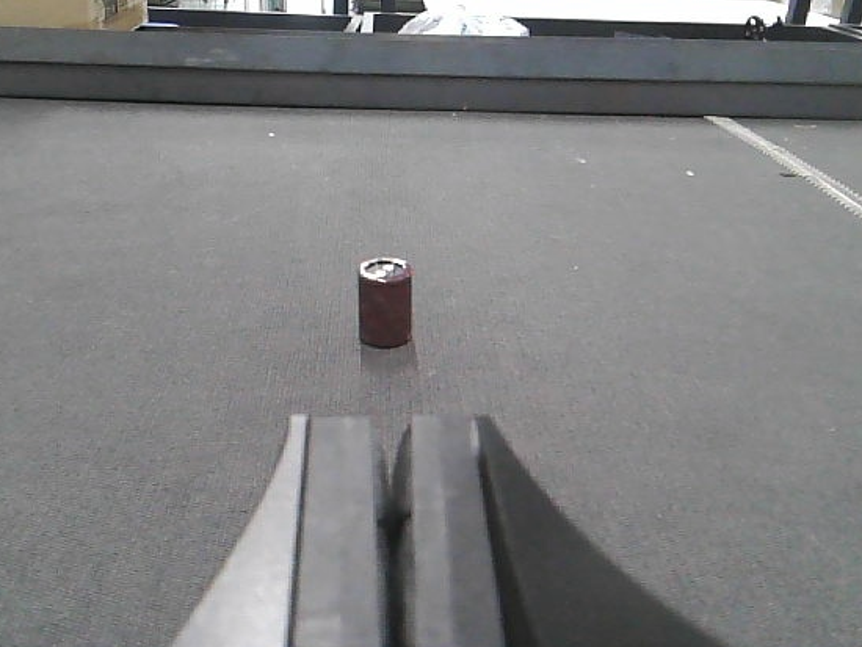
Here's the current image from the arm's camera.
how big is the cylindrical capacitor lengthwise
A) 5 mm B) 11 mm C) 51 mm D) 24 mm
C)

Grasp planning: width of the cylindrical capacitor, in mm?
29 mm

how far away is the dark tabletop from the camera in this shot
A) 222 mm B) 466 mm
B)

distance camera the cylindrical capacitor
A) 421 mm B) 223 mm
A)

